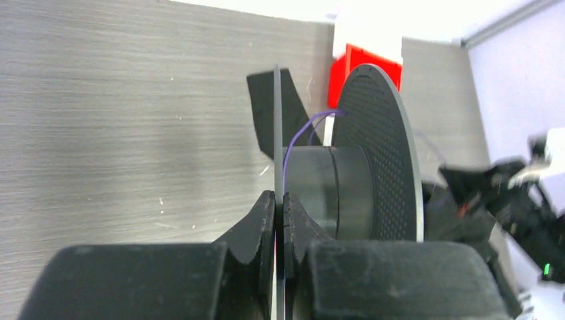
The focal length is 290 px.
What's the straight distance from pixel (304, 97) over to pixel (505, 265)? Give it in m. Answer in JSON.
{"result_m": 0.711}
What's the straight distance from pixel (452, 238) over to pixel (550, 127)? Give it in m. Answer in JSON.
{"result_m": 0.385}
What's the straight distance from pixel (479, 207) over to pixel (257, 129)? Give it in m. Answer in JSON.
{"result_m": 0.380}
Where along the depth axis is pixel (479, 207), counting from the camera? Give it in m. Answer in JSON.
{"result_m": 0.409}
is pixel (505, 265) closer than 0.39 meters to the camera
Answer in JSON.
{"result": false}
How far back from the lens is pixel (304, 97)? Give it in m. Answer in JSON.
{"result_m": 0.605}
What's the distance from my viewpoint to pixel (550, 127)? Give it in m. Answer in JSON.
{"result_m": 0.706}
What is the distance between the camera and pixel (494, 13)? Give it in m. Answer in JSON.
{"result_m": 0.756}
